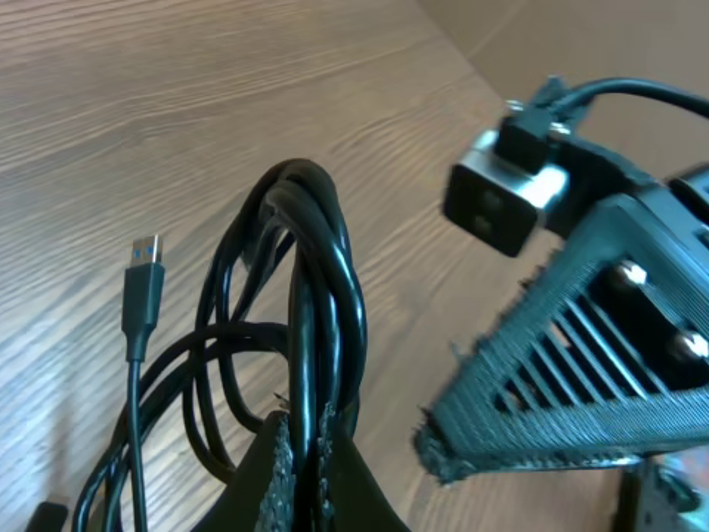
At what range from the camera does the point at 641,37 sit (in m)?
0.722

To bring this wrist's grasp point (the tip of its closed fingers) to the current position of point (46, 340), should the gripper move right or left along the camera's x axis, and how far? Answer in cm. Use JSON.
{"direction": "left", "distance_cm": 18.5}

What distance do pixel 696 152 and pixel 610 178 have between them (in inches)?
28.77

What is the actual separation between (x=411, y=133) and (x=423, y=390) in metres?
0.349

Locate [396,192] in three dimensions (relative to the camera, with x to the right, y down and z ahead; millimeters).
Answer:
(47, -85, 565)

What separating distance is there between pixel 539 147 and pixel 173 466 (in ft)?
0.903

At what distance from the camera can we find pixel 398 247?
0.521m

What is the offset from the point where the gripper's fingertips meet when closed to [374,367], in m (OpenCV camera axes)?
(0.026, 0.055, 0.333)

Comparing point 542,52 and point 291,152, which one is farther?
point 542,52

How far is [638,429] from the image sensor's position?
12.1 cm

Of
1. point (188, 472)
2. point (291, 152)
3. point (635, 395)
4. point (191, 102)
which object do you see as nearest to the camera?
point (635, 395)

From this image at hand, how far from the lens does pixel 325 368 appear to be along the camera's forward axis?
9.5 cm

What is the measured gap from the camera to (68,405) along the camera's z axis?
27.7 cm

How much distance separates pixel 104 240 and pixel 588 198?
309 millimetres

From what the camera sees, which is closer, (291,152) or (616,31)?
(291,152)

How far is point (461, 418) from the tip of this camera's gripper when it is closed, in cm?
5.2

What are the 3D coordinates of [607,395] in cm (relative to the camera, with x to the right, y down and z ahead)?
(6.5, 3.3, 12.9)

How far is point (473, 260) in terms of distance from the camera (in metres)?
0.587

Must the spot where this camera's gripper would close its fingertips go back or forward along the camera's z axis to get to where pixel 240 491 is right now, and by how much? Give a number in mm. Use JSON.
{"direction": "back", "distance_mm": 33}

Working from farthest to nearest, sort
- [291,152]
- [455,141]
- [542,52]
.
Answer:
[542,52], [455,141], [291,152]

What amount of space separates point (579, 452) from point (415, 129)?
0.579 metres

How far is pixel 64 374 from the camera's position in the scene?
282mm

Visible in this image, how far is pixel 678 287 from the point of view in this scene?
0.420 ft

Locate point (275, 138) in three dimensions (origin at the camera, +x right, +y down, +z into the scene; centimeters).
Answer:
(-8.2, -13.2, 49.0)

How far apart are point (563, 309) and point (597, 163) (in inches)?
2.68

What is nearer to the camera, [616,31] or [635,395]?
[635,395]

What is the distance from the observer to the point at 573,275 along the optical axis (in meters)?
0.136
